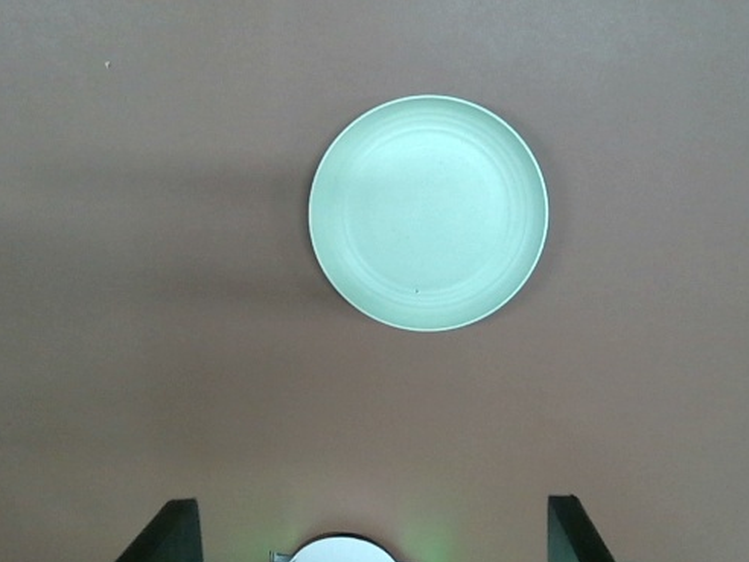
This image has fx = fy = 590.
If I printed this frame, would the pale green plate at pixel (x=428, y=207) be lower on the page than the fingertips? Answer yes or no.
no
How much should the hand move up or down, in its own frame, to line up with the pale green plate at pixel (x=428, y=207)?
up: 9.4 centimeters
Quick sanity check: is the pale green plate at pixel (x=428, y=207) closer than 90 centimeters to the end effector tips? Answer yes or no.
yes
